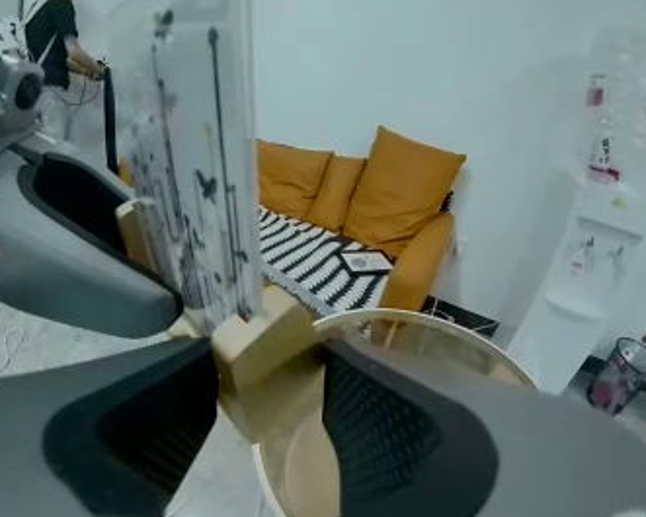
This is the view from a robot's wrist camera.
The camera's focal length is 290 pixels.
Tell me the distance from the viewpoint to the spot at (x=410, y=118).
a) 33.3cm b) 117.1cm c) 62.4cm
b) 117.1cm

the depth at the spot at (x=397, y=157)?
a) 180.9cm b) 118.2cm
b) 118.2cm

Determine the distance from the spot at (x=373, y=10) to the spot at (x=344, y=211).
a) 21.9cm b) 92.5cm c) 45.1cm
b) 92.5cm

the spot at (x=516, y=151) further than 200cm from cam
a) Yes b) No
b) No

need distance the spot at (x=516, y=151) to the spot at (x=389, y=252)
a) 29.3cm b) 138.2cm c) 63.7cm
c) 63.7cm

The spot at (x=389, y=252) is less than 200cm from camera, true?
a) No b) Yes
b) Yes

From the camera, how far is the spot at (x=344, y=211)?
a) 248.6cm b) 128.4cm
b) 128.4cm

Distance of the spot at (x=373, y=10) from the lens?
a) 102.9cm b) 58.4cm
a) 102.9cm

